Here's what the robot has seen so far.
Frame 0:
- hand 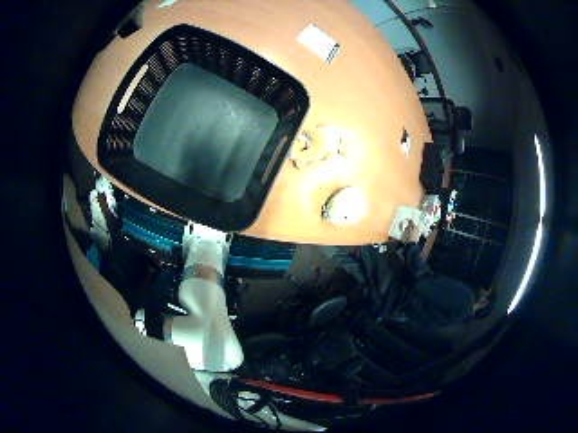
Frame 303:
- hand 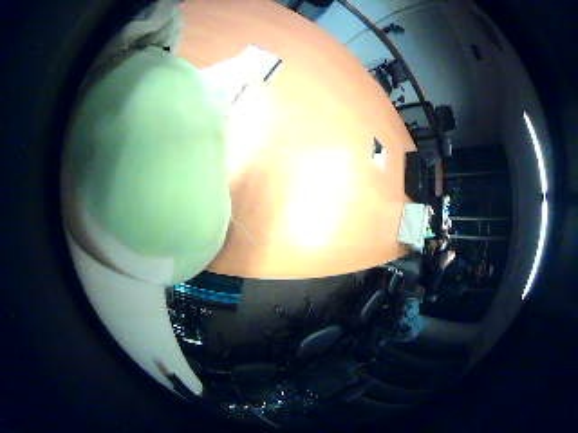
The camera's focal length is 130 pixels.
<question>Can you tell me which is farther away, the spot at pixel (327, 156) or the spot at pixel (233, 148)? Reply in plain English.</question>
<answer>The spot at pixel (327, 156), by depth.</answer>
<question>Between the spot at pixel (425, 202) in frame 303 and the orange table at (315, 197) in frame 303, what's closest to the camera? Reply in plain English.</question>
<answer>The orange table at (315, 197) in frame 303 is closest.</answer>
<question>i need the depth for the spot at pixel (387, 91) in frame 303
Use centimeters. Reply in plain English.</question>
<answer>Close to 184.0 centimetres.</answer>
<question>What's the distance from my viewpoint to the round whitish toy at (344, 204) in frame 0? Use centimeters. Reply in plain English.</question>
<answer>It's 39.8 centimetres away.</answer>
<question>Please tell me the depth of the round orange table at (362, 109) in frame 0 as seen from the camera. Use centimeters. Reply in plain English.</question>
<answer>I'd say 50.1 centimetres.</answer>
